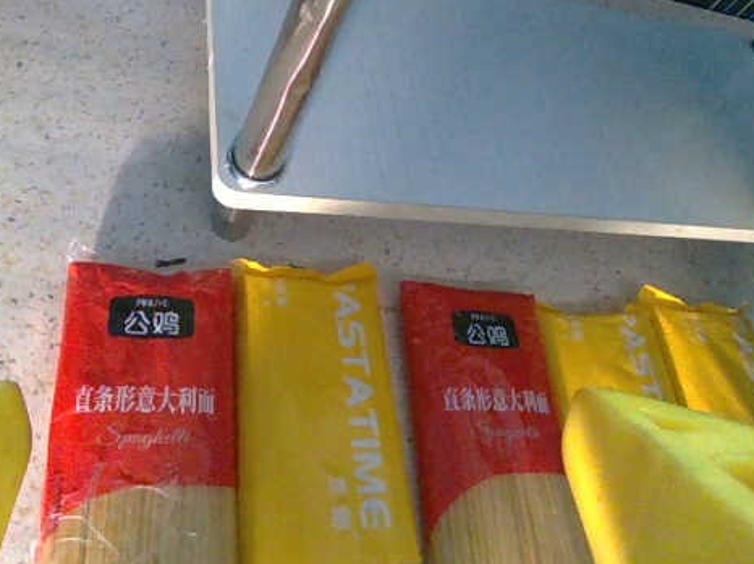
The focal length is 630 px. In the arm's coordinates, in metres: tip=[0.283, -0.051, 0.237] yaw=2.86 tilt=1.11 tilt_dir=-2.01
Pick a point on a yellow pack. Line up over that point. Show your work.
Yellow pack: pixel (324, 482)
Spot straight below the gripper: (144, 546)
Error right in the picture ≈ 0.077 m
Error up in the picture ≈ 0.030 m
Picture right, in the arm's axes = (cos(yaw), sin(yaw)) = (cos(2.86), sin(2.86)) = (-0.961, 0.278)
Picture up, in the arm's axes = (-sin(yaw), cos(yaw)) = (-0.278, -0.961)
Move = error right × picture right + error up × picture up = 0.077 × (-0.961, 0.278) + 0.030 × (-0.278, -0.961) = (-0.082, -0.007) m
Goal = tip + move = (0.283, -0.051) + (-0.082, -0.007) = (0.201, -0.058) m
Length of the move = √((-0.082)² + (-0.007)²) = 0.082 m
Lined up to begin with (within 0.02 m)? 0.082 ≥ 0.02, so no
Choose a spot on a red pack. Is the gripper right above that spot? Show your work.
Red pack: pixel (141, 469)
Spot straight below the gripper: (144, 546)
Error right in the picture ≈ -0.005 m
Error up in the picture ≈ 0.029 m
Picture right, in the arm's axes = (cos(yaw), sin(yaw)) = (cos(2.86), sin(2.86)) = (-0.961, 0.278)
Picture up, in the arm's axes = (-sin(yaw), cos(yaw)) = (-0.278, -0.961)
Move = error right × picture right + error up × picture up = -0.005 × (-0.961, 0.278) + 0.029 × (-0.278, -0.961) = (-0.003, -0.029) m
Goal = tip + move = (0.283, -0.051) + (-0.003, -0.029) = (0.280, -0.080) m
Length of the move = √((-0.003)² + (-0.029)²) = 0.029 m
Lined up (within 0.02 m)? 0.029 ≥ 0.02, so no
